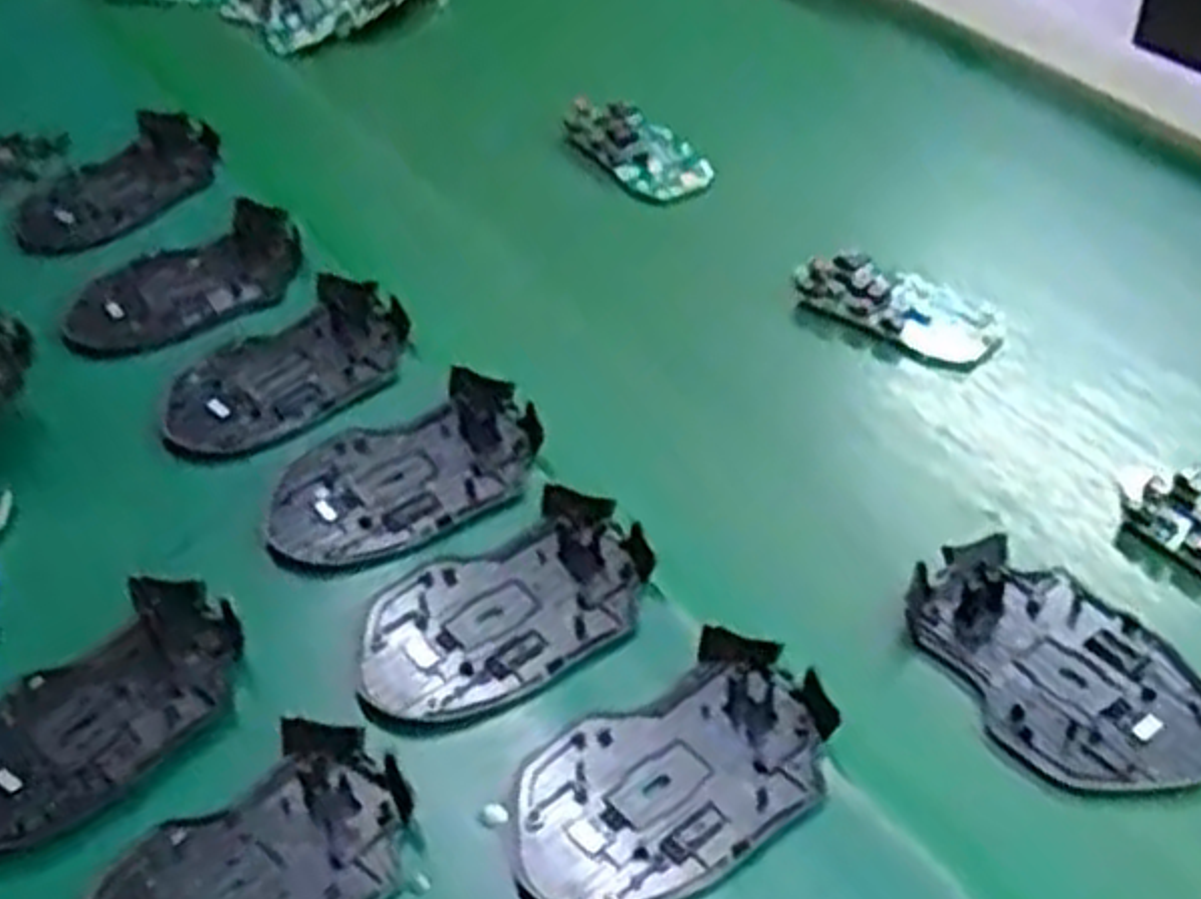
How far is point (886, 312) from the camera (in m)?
0.621
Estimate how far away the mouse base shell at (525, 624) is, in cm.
50.3
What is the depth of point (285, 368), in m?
0.594
